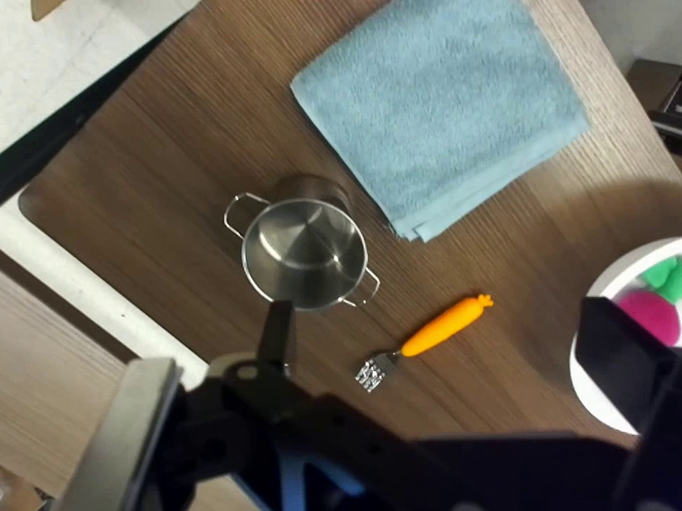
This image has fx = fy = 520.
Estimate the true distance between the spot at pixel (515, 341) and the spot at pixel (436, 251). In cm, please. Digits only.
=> 13.3
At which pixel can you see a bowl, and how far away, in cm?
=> (305, 253), 44.7 cm
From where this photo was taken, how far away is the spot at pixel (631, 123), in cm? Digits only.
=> 42.0
